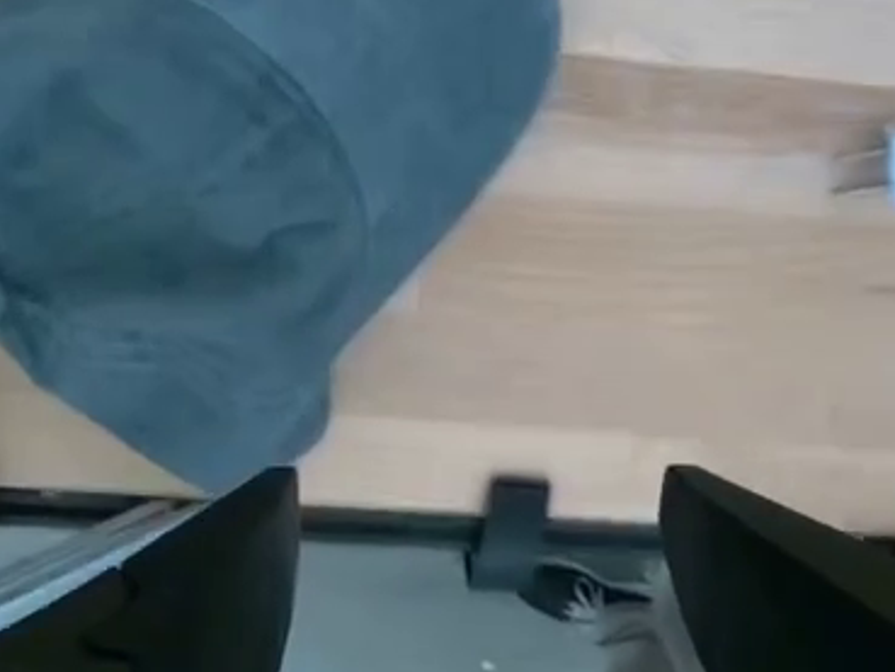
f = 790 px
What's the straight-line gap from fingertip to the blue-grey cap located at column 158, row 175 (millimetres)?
Approx. 138 millimetres

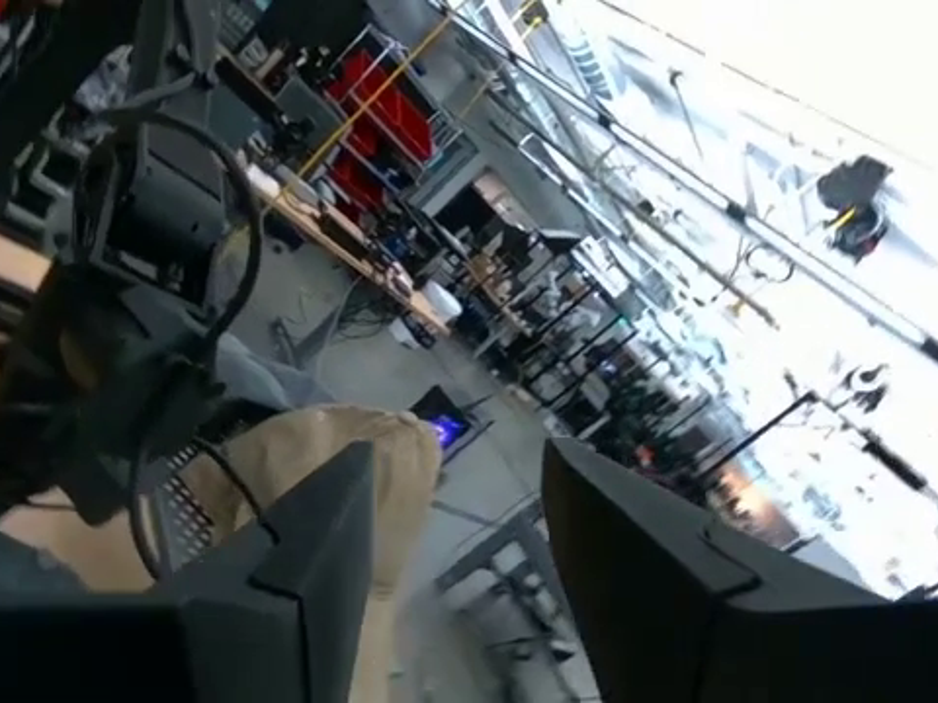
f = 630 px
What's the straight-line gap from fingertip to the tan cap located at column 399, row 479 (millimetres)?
Approx. 385 millimetres

